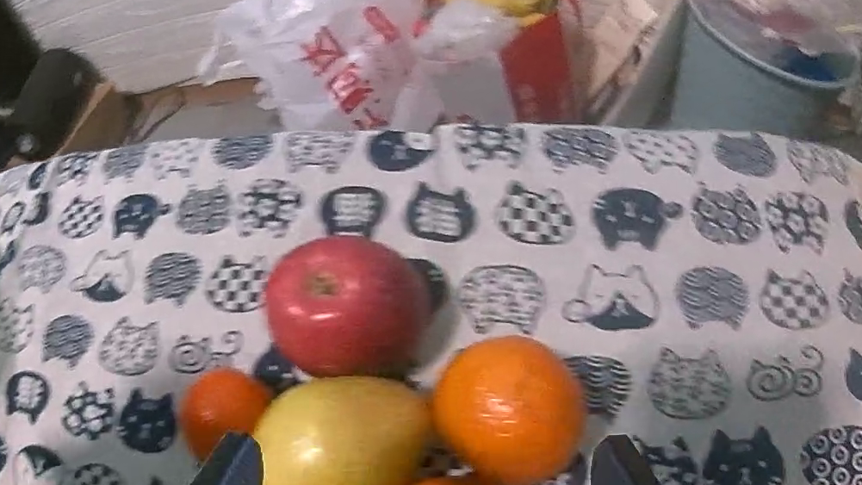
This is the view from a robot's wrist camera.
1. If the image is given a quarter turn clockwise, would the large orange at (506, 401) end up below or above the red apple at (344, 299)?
below
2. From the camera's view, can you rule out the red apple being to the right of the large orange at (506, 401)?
yes
